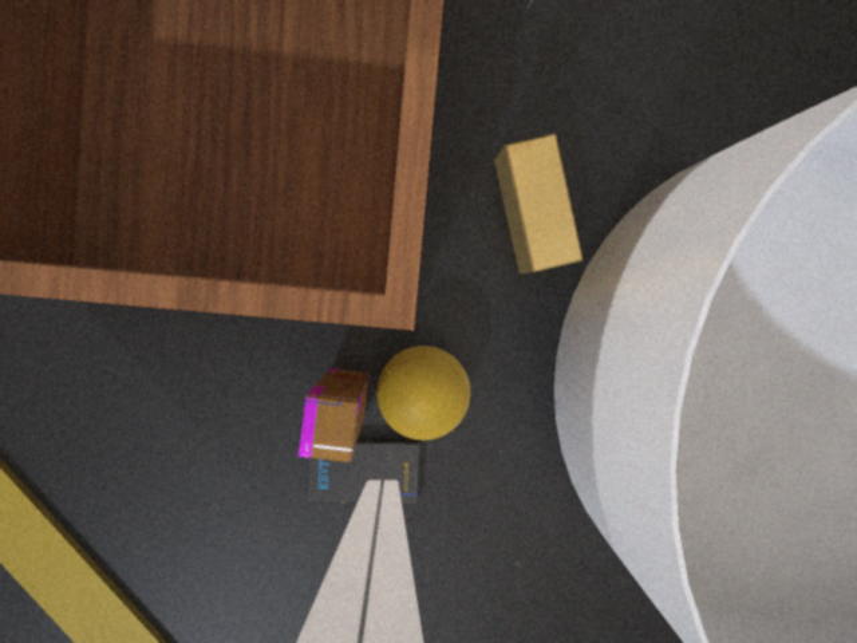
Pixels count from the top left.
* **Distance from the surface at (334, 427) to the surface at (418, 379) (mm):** 43 millimeters
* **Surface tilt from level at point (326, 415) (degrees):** 0°
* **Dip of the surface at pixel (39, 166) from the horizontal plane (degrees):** 90°
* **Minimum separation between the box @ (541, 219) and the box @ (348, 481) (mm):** 89 millimeters
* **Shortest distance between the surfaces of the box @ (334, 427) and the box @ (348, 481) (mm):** 9 millimeters
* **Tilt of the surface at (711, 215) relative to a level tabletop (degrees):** 89°
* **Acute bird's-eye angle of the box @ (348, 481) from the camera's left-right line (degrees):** 2°
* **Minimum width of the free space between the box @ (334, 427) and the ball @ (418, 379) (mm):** 5 millimeters
